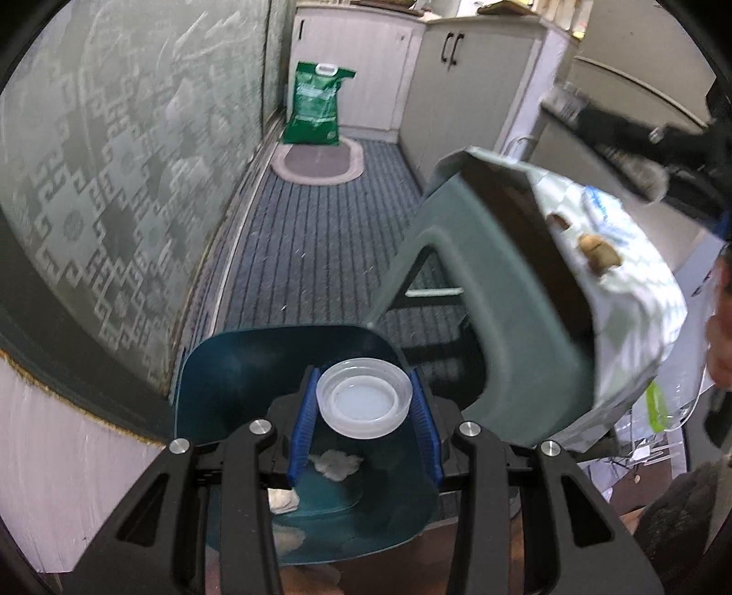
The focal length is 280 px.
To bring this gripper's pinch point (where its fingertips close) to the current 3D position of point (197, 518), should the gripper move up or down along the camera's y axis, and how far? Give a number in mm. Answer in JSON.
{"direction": "down", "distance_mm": 24}

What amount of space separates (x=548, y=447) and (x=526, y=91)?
2.195 ft

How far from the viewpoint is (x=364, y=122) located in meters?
1.230

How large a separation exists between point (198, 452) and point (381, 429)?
6.9 centimetres

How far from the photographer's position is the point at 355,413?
111 millimetres

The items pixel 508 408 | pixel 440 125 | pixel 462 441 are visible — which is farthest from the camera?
pixel 440 125

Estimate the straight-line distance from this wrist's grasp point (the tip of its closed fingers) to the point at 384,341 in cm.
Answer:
15.6

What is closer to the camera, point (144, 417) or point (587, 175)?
point (144, 417)

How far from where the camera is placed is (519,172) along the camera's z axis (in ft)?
0.537

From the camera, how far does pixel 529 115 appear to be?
0.440 meters

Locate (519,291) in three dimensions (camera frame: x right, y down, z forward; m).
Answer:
(0.106, -0.008, 0.168)

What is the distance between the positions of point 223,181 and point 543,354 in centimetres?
67.8

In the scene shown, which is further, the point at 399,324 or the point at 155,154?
the point at 399,324

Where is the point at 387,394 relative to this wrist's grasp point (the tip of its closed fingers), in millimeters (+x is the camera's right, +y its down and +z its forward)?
(11, 4, -15)

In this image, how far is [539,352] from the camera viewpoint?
14.9 cm

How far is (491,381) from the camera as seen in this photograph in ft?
0.620

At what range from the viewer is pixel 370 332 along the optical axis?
291mm

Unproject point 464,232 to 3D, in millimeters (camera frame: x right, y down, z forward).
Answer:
(87, -61, 225)

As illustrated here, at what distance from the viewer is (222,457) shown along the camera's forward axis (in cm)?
6.7

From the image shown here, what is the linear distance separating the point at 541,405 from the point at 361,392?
0.118 meters

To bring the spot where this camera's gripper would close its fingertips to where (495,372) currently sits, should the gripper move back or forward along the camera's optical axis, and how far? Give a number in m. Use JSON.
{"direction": "forward", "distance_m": 0.055}

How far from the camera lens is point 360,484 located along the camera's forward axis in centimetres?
41.7

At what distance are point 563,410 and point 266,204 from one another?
91.8cm

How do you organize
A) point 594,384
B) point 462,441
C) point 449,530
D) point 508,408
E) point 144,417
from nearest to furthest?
point 462,441, point 594,384, point 508,408, point 144,417, point 449,530

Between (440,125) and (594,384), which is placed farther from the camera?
(440,125)

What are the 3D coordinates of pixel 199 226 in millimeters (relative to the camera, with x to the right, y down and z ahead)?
(-314, -147, 458)

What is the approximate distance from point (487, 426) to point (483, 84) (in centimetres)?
78.4
